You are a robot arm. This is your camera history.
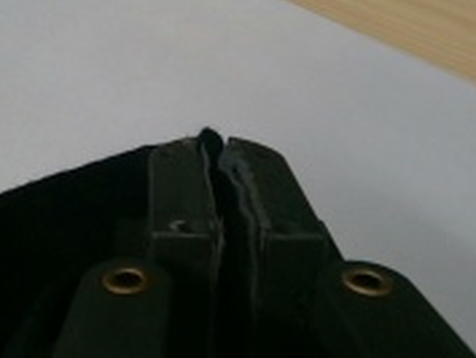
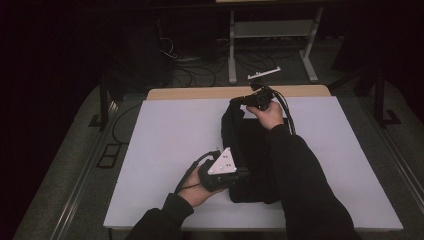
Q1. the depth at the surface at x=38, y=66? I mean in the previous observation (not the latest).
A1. 12.1 in.

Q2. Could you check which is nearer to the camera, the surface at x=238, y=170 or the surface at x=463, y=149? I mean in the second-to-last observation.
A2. The surface at x=238, y=170.

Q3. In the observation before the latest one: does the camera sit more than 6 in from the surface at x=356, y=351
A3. No.

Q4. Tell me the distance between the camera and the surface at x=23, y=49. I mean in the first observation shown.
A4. 12.5 in.

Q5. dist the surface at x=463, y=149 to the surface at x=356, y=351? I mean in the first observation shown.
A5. 7.4 in.

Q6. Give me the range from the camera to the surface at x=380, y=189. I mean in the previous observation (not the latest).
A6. 9.1 in.

